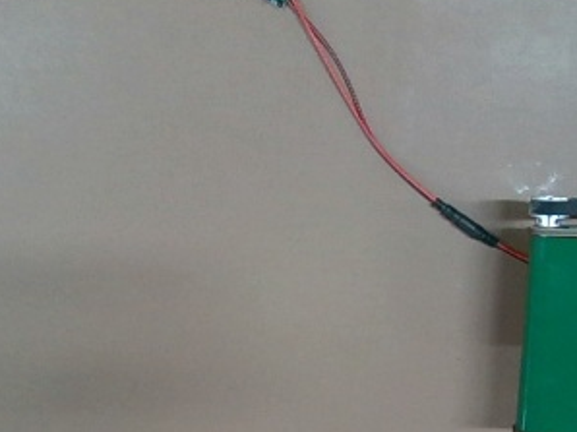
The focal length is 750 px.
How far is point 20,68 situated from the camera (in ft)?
1.97

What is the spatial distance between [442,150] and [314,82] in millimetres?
112

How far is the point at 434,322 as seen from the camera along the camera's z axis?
60.4 centimetres

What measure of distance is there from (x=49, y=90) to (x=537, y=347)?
42.0cm

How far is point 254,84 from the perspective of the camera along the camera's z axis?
1.938ft

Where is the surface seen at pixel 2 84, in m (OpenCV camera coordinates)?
(-0.223, -0.102, 0.602)

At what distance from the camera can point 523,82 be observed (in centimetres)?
57.9

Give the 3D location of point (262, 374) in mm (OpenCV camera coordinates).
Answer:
(-22, 133, 617)

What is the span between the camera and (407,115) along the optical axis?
0.59m

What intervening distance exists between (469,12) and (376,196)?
15.3 cm

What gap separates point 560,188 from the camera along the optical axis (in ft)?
1.92

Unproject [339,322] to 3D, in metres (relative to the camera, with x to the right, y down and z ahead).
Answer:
(0.042, 0.087, 0.608)

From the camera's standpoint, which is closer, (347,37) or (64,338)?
(347,37)

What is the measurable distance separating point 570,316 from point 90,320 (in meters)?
0.38

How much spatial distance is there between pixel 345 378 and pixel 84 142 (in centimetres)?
28.4

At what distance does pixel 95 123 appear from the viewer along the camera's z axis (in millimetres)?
601

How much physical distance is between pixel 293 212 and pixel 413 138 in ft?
0.36

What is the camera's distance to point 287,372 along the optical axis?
0.62 meters

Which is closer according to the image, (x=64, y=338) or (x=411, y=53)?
(x=411, y=53)

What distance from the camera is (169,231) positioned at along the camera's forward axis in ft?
1.99

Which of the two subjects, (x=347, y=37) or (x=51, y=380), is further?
(x=51, y=380)
